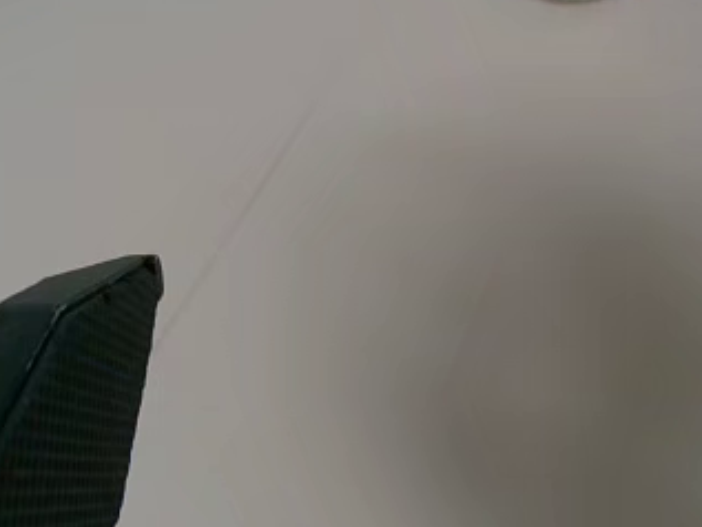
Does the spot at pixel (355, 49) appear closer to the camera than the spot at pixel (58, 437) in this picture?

nope

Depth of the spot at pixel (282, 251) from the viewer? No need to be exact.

32 centimetres

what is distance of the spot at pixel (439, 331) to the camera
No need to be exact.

27 centimetres

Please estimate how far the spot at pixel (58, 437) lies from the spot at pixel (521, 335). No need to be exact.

20 centimetres

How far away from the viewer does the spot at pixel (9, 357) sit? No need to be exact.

7 centimetres

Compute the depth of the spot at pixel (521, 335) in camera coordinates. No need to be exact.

26 centimetres

